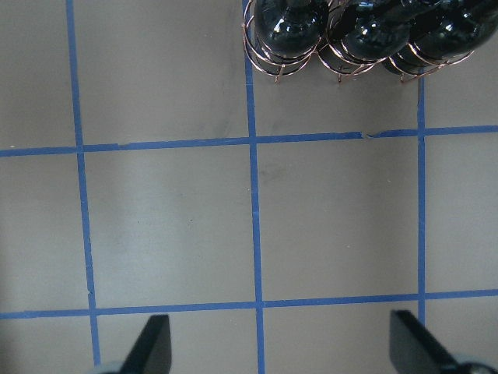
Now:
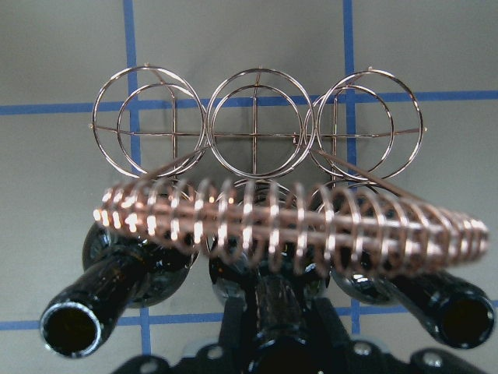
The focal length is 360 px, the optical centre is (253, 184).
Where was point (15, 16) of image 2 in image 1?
out of view
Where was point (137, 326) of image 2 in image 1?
[247, 144]
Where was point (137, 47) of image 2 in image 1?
out of view
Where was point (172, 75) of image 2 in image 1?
out of view
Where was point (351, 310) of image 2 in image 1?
[417, 131]
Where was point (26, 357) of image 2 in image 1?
[157, 172]
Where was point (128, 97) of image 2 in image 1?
out of view
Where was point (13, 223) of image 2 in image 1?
[148, 61]
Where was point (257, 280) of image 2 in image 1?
moved
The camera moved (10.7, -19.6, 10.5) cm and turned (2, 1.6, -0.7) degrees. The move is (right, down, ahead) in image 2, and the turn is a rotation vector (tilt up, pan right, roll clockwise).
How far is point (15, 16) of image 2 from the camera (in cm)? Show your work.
Same point in image 1: out of view, so can't triangulate
Estimated depth ~ 38.0 cm
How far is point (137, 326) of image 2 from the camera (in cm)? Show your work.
Same point in image 1: (247, 144)
Lens distortion: small
Corrected for the turn = (247, 144) rotated by (-2, -1.6, 0.7) degrees = (237, 157)
Disparity in y = 157 - 326 = -169 px
Pixels from centre = 157 - 184 = -27 px
Depth = (focal length * move down - pixels from centre * move ahead) / disparity = (360 * (-19.6) - (-27) * 10.5) / (-169) = (-7056 - (-283.5)) / (-169) = -6772.5 / (-169) = 40.1 cm
